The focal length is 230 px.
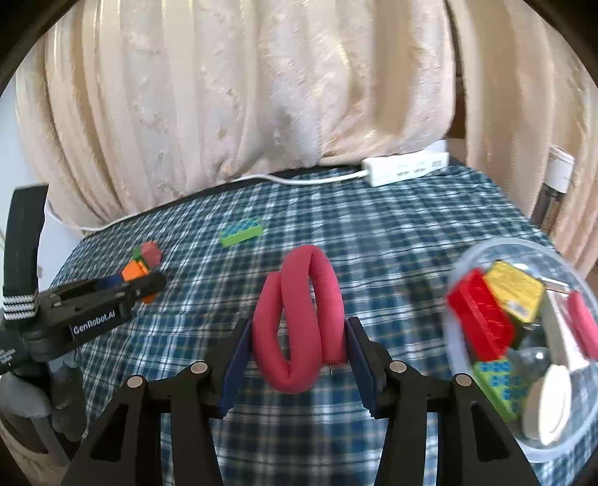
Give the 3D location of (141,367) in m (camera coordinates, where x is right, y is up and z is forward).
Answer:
(-0.169, -0.111, 0.183)

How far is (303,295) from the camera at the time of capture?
0.115m

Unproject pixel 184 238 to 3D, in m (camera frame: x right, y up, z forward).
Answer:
(-0.196, 0.041, 0.352)

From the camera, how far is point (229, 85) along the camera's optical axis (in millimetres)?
326

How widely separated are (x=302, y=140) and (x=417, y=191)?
8.48 inches

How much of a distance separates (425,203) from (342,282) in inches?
7.73

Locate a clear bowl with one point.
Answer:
(537, 450)

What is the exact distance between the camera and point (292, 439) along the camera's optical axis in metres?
0.128

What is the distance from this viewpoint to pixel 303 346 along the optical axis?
0.325ft

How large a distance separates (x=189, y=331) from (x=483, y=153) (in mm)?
653

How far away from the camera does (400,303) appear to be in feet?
0.634

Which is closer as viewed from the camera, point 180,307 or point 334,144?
point 180,307

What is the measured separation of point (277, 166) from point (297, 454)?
18.60 inches

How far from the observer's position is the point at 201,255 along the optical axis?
30.8cm

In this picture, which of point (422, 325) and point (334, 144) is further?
point (334, 144)

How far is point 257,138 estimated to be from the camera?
0.383m

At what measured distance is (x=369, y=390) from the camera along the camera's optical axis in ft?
0.233

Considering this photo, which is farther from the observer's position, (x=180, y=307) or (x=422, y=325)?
(x=180, y=307)
